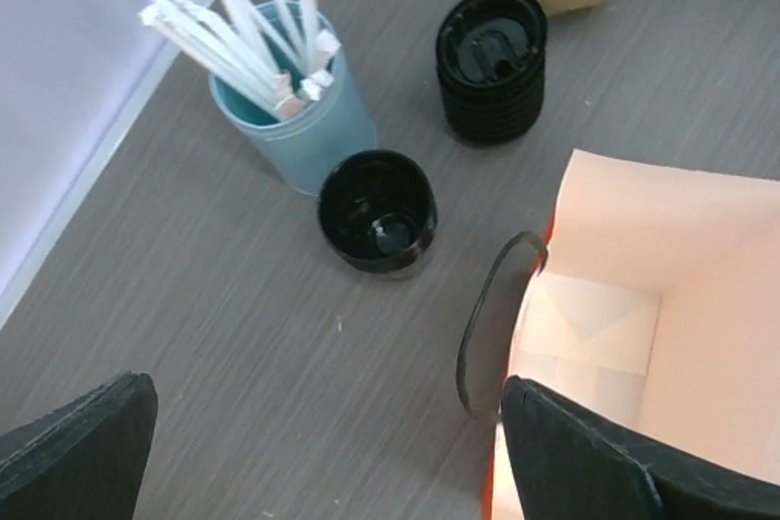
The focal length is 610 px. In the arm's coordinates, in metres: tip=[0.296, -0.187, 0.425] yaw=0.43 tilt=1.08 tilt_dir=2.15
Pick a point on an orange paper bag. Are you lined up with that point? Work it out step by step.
Orange paper bag: at (708, 324)
Where the gripper would land if it went straight down: (449, 415)
Gap right in the picture ≈ 0.178 m
Gap up in the picture ≈ 0.055 m
Picture right, in the arm's axes = (cos(yaw), sin(yaw)) = (cos(0.43), sin(0.43)) = (0.909, 0.417)
Picture up, in the arm's axes = (-sin(yaw), cos(yaw)) = (-0.417, 0.909)
Move = gap right × picture right + gap up × picture up = 0.178 × (0.909, 0.417) + 0.055 × (-0.417, 0.909) = (0.139, 0.124) m
Target = tip + move = (0.296, -0.187) + (0.139, 0.124) = (0.435, -0.063) m
Length of the move = √(0.139² + 0.124²) = 0.186 m
Lined up (within 0.02 m)? 0.186 ≥ 0.02, so no
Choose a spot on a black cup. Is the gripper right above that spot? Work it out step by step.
Black cup: at (378, 210)
Where the gripper would land if it went straight down: (449, 415)
Gap right in the picture ≈ -0.052 m
Gap up in the picture ≈ 0.175 m
Picture right, in the arm's axes = (cos(yaw), sin(yaw)) = (cos(0.43), sin(0.43)) = (0.909, 0.417)
Picture up, in the arm's axes = (-sin(yaw), cos(yaw)) = (-0.417, 0.909)
Move = gap right × picture right + gap up × picture up = -0.052 × (0.909, 0.417) + 0.175 × (-0.417, 0.909) = (-0.120, 0.137) m
Target = tip + move = (0.296, -0.187) + (-0.120, 0.137) = (0.176, -0.050) m
Length of the move = √((-0.120)² + 0.137²) = 0.182 m
Lined up (within 0.02 m)? 0.182 ≥ 0.02, so no
